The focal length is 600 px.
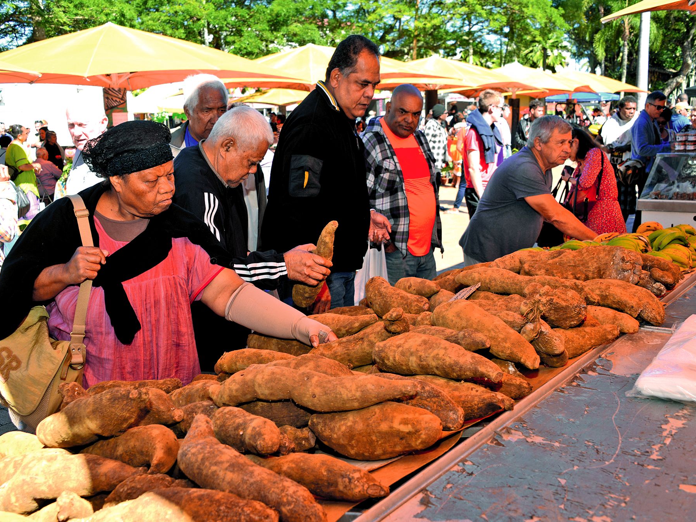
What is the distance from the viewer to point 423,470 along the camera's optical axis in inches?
54.9

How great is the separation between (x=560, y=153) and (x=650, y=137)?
4.37 meters

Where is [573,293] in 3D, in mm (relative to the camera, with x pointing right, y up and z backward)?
(826, -120, -2209)

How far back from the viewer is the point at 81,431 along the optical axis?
1418 millimetres

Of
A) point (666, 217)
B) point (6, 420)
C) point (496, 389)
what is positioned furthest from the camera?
point (666, 217)

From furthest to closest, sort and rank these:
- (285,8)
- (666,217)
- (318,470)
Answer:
(285,8)
(666,217)
(318,470)

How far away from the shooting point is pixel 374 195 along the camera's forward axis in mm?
4274

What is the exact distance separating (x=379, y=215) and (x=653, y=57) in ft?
160

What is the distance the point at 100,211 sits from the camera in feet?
7.19

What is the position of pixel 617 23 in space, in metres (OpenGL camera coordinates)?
(16.06, 14.15, -36.01)

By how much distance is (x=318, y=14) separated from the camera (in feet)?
65.1

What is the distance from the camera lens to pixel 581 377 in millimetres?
1971

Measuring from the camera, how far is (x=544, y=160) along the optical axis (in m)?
4.14

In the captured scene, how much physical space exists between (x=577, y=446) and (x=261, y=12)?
1931 centimetres

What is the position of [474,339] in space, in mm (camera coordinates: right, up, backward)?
(372, -230, -1768)

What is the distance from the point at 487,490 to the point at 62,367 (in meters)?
1.43

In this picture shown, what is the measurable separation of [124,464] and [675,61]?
173 ft

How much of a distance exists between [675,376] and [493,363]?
540 millimetres

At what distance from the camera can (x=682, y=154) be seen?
544 cm

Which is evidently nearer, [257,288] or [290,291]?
[257,288]

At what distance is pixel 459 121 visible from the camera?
17.5 metres

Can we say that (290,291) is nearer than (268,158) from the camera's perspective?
Yes

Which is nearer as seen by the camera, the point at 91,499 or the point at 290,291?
the point at 91,499
